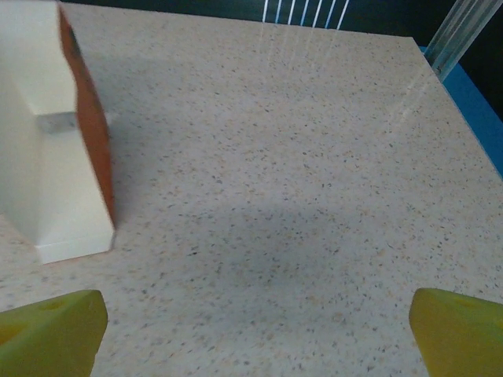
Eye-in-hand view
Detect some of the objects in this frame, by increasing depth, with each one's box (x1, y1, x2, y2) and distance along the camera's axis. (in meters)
- white and orange box: [0, 0, 114, 263], 0.243 m
- clear plastic post: [424, 0, 503, 81], 0.417 m

